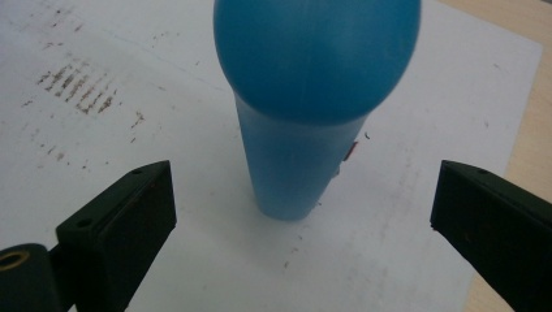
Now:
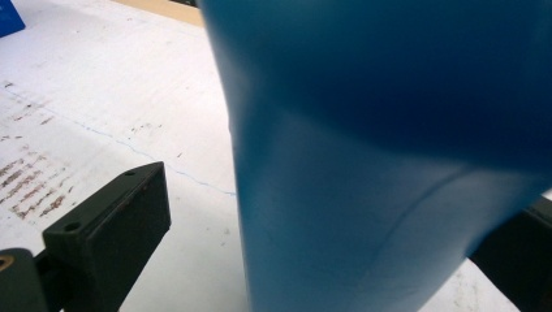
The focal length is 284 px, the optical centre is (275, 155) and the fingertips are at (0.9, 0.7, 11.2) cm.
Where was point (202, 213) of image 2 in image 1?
[219, 113]
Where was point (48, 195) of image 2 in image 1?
[100, 96]
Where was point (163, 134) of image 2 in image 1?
[181, 43]
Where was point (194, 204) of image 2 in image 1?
[212, 106]
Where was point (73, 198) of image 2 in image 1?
[119, 98]
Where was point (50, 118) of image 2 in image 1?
[81, 25]
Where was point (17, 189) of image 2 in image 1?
[75, 90]
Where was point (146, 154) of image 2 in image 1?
[169, 61]
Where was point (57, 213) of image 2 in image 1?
[111, 110]
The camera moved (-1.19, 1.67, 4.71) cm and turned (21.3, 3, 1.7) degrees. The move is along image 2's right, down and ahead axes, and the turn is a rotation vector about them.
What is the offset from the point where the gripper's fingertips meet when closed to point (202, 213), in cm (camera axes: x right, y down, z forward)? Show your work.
Same point in image 1: (219, 113)
Lens distortion: small
Corrected for the turn = (219, 113) rotated by (-21.3, -3, -1.7) degrees = (203, 222)
Parallax in y = 222 - 213 = 9 px, too small to triangulate
Estimated depth ≈ 18.7 cm
Right of the camera = (x - centre x) · depth / focal length = (202 - 275) · 18.7 / 284 = -4.8 cm
Down from the camera = (y - centre y) · depth / focal length = (213 - 155) · 18.7 / 284 = 3.8 cm
From the fingertips = (right, down, depth) - fingertips = (-4.8, 3.8, 18.7) - (0.9, 0.7, 11.2) = (-5.7, 3.1, 7.5) cm
Would the fingertips close on that exact spot? no
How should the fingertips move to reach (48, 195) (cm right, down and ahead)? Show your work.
Same point in image 1: (100, 96)
Lens distortion: small
Corrected for the turn = (100, 96) rotated by (-21.3, -3, -1.7) degrees = (79, 208)
Parallax in x = 79 - 48 = 31 px
Pixels from centre = 79 - 275 = -196 px
Depth = (focal length · move right - pixels from centre · move ahead) / parallax = (284 · (-1.19) - (-196) · 4.71) / 31 = (-337.96 - (-923.16)) / 31 = 585.2 / 31 = 18.9 cm
Right of the camera ≈ -15.3 cm
Down from the camera ≈ 2.7 cm
From the fingertips = (right, down, depth) - fingertips = (-15.3, 2.7, 18.9) - (0.9, 0.7, 11.2) = (-16.2, 2.0, 7.7) cm
Would the fingertips close on that exact spot? no
